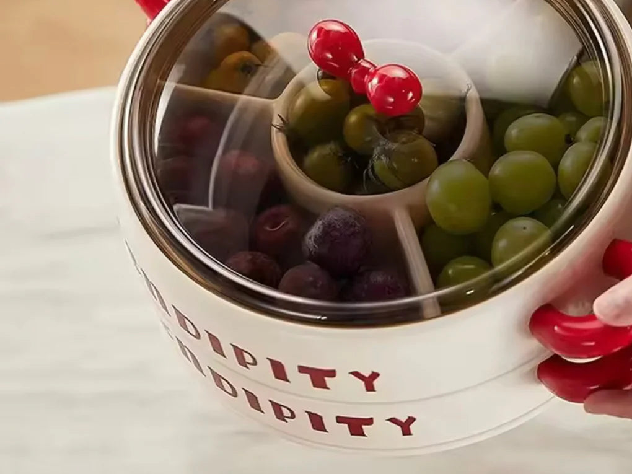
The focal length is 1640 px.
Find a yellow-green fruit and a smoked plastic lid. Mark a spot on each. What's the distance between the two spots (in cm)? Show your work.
Yellow-green fruit: at (319, 111), depth ≈ 75.3 cm
Smoked plastic lid: at (368, 113), depth ≈ 74.0 cm
Difference across the image ≈ 2.2 cm
Depth difference = 75.3 - 74.0 = 1.3 cm
Distance = √(difference across the image² + depth difference²) = √(2.2² + 1.3²) = 2.6 cm
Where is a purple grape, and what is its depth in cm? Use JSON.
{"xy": [338, 242], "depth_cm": 70.3}
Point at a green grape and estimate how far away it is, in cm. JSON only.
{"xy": [458, 198], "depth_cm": 69.9}
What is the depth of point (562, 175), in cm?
70.8
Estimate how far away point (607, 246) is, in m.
0.682
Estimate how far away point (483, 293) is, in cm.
66.9
